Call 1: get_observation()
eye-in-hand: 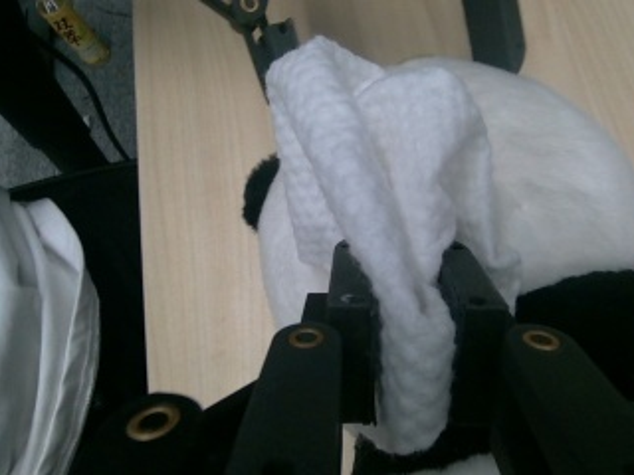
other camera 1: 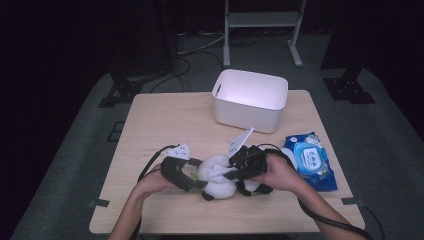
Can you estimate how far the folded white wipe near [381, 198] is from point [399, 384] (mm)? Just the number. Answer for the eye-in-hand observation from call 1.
36
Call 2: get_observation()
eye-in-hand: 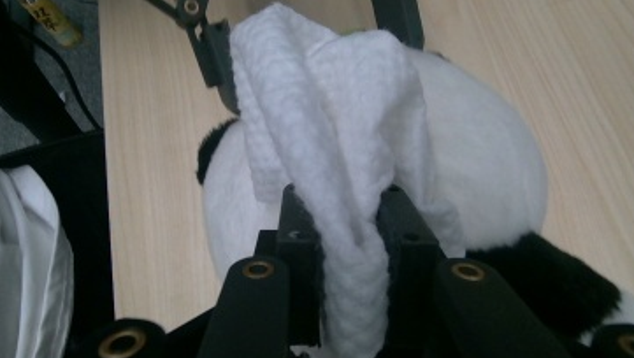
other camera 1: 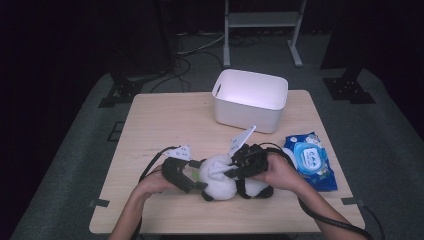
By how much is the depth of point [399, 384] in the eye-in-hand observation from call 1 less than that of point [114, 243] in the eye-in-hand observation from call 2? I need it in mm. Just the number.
144
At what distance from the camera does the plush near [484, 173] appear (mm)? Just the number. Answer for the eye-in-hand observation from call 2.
135
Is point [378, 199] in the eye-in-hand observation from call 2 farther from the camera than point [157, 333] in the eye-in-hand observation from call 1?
no
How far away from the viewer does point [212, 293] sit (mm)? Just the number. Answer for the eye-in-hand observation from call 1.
228
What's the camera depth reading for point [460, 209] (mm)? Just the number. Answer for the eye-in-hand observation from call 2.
115
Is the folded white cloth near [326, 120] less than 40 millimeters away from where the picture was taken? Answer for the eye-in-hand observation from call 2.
no
